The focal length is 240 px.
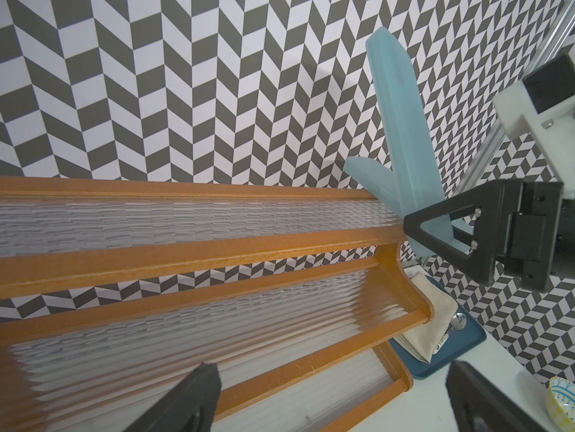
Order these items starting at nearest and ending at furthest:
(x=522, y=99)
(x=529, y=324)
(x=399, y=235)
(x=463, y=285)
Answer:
1. (x=522, y=99)
2. (x=399, y=235)
3. (x=529, y=324)
4. (x=463, y=285)

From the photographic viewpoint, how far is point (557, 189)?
5.48 inches

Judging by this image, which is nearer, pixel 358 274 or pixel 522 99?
pixel 522 99

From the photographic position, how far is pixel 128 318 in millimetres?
263

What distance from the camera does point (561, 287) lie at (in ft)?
1.58

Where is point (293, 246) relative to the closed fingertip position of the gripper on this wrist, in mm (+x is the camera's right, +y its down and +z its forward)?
(-6, -31, 107)

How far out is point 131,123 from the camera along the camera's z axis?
11.34 inches

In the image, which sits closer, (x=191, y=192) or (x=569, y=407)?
(x=191, y=192)

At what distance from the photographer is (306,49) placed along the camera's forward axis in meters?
0.32

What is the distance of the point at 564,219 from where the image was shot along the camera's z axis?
137 mm

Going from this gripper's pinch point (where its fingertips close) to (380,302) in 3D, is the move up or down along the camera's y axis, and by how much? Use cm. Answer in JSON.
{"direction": "down", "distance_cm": 7.2}

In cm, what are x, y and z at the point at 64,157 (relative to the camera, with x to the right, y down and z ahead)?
(-22.5, -5.4, 28.2)

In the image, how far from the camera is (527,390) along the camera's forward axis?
0.44 metres

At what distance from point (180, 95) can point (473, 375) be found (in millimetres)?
331

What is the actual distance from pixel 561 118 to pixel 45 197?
0.36m

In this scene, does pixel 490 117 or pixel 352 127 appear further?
pixel 490 117

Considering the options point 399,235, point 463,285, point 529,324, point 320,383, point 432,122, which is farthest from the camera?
point 463,285

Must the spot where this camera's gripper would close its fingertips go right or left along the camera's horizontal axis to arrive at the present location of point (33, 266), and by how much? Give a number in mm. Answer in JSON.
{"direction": "left", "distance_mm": 141}

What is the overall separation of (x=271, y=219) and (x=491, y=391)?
0.19m

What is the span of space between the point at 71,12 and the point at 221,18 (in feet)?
0.40

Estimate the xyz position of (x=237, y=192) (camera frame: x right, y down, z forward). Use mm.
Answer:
(-46, -20, 246)

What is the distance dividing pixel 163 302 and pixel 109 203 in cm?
13.1

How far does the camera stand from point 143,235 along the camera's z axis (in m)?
0.18

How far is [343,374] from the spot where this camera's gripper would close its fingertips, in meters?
0.38

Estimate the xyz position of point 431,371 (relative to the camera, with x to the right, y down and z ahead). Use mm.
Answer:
(285, 289, 433)

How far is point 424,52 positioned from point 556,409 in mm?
665

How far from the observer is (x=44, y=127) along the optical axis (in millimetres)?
264
